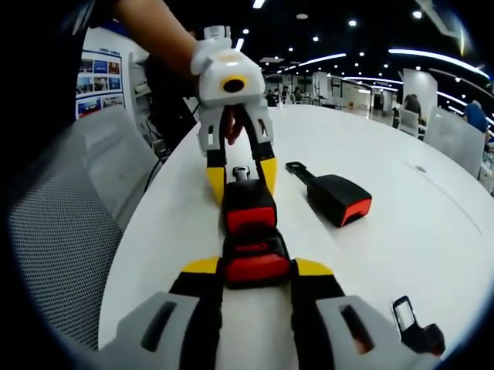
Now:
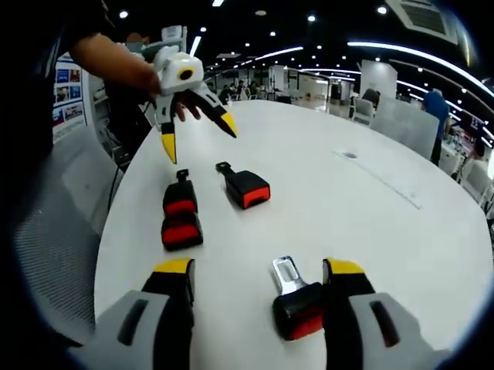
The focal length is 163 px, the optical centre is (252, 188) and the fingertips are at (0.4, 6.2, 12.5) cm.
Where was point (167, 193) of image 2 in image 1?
[226, 194]
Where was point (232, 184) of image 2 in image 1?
[325, 192]
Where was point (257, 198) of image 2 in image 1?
[356, 213]
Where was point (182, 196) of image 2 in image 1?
[255, 203]
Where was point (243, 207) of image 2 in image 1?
[338, 224]
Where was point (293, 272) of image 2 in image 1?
[410, 316]
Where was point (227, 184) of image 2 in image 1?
[309, 191]
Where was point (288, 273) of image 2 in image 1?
[405, 316]
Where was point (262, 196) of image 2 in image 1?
[360, 211]
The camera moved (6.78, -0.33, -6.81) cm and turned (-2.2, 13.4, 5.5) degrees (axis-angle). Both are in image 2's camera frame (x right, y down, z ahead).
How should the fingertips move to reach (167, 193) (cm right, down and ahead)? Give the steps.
Same point in image 1: (226, 194)
Lens distortion: too large to triangulate
Depth ~ 22.0 cm
Right of the camera ~ -12.8 cm
Down from the camera ~ 0.6 cm
Offset = (right, down, depth) - fingertips = (-12.8, 0.6, 22.0) - (0.4, 6.2, 12.5) = (-13.2, -5.6, 9.5) cm
Between the fingers? no
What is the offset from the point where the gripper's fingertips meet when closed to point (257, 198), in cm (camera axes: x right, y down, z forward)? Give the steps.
Same point in image 1: (356, 213)
Lens distortion: too large to triangulate
Depth ~ 23.5 cm
Right of the camera = (x - centre x) * depth / focal length = (257 - 252) * 23.5 / 163 = 0.7 cm
Down from the camera = (y - centre y) * depth / focal length = (198 - 188) * 23.5 / 163 = 1.4 cm
Offset = (right, down, depth) - fingertips = (0.7, 1.4, 23.5) - (0.4, 6.2, 12.5) = (0.3, -4.8, 11.0) cm
Between the fingers? no
